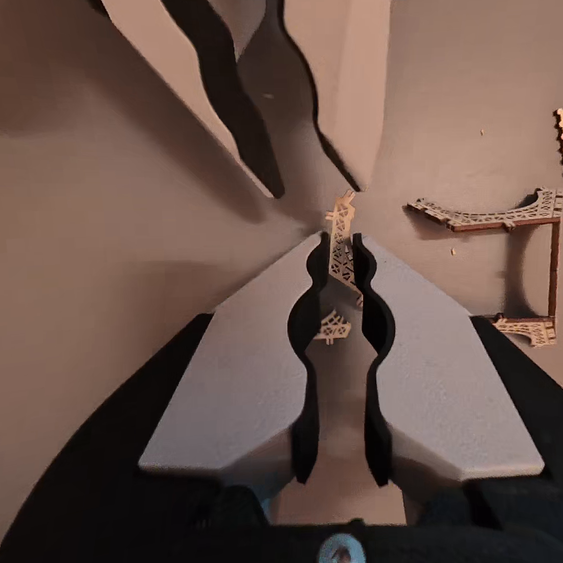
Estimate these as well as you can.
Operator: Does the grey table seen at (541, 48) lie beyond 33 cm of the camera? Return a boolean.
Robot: false
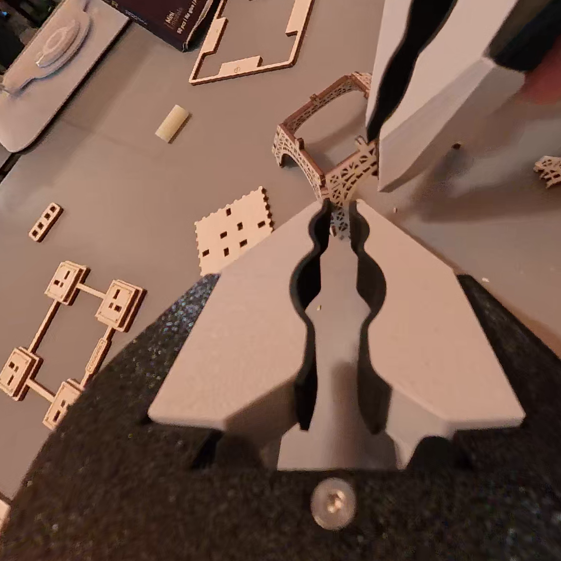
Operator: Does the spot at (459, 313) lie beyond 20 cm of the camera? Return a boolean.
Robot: false
